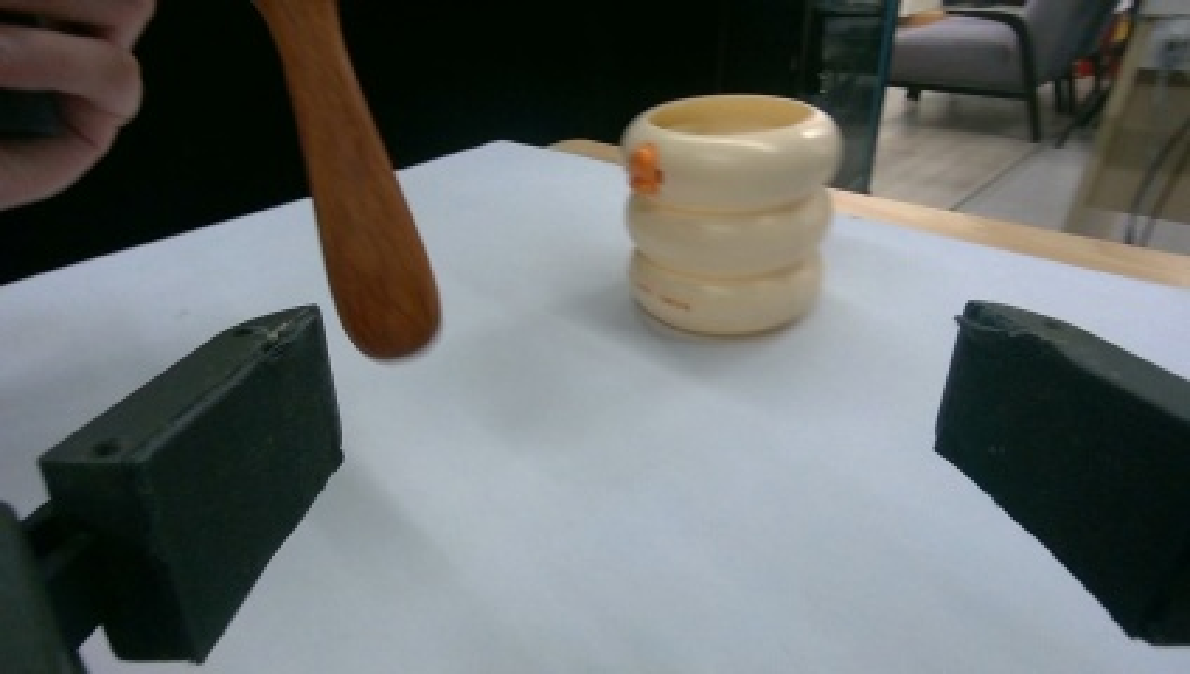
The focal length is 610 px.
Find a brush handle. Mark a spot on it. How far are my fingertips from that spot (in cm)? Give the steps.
Where the fingertips would meet: pixel (642, 372), depth: about 11.2 cm
Brush handle: pixel (374, 251), depth: about 16.9 cm
Forward = object depth - fingertip depth = 16.9 - 11.2 = 5.7 cm
Right of the fingertips: about -7.0 cm
Down from the fingertips: about -3.0 cm
Total distance = sqrt(forward^2 + right^2 + down^2) = sqrt(5.7^2 + (-7.0)^2 + (-3.0)^2) = 9.5 cm
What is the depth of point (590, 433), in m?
0.256
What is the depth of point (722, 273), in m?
0.286
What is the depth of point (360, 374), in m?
0.304
